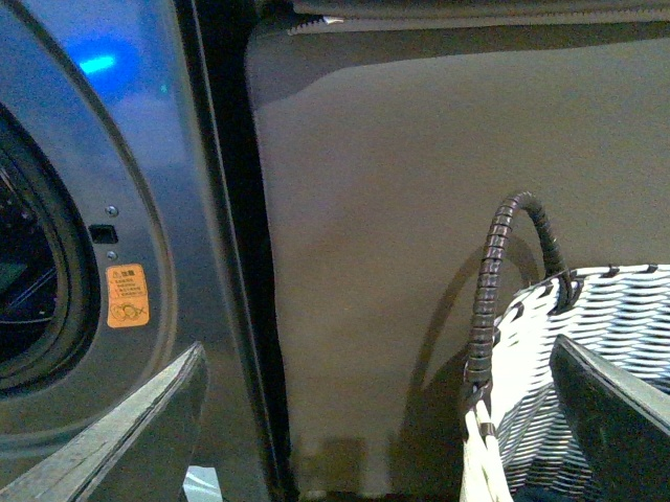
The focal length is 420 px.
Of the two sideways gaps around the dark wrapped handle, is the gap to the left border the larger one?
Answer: Yes
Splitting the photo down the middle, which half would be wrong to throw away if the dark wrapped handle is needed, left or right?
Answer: Right
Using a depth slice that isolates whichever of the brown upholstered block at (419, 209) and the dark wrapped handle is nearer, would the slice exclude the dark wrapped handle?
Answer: No
